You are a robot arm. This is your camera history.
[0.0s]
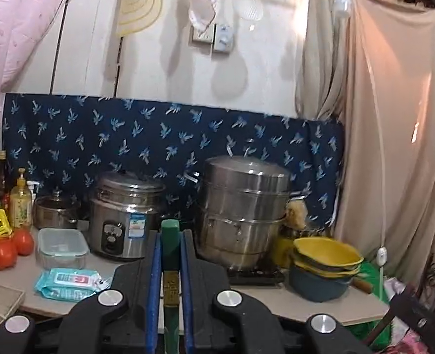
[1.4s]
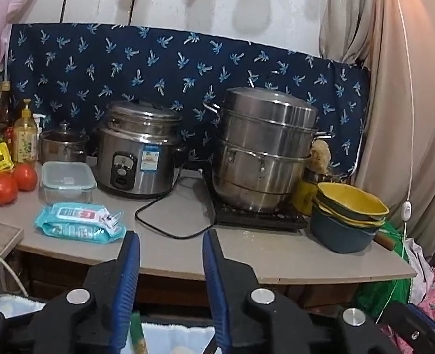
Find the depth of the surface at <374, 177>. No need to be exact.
45 inches.

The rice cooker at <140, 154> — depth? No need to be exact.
32 inches.

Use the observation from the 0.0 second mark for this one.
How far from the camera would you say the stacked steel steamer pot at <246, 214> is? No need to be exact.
34 inches.

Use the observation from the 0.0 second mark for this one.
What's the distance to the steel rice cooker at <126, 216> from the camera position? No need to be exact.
34 inches.

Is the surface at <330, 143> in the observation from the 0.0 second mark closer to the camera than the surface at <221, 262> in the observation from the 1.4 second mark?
No.

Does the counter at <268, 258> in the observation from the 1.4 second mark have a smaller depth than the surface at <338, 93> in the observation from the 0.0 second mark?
Yes.

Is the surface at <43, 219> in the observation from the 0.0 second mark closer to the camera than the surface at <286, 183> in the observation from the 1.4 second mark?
No.

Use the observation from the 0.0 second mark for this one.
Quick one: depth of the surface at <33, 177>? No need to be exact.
43 inches.

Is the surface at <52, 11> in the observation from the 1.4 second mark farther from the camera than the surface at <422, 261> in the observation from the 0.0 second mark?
No.

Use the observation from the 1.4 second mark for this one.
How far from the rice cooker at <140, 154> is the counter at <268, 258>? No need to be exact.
17 inches.

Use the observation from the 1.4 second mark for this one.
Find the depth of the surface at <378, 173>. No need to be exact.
44 inches.

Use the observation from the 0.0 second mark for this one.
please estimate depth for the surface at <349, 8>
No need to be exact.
37 inches.

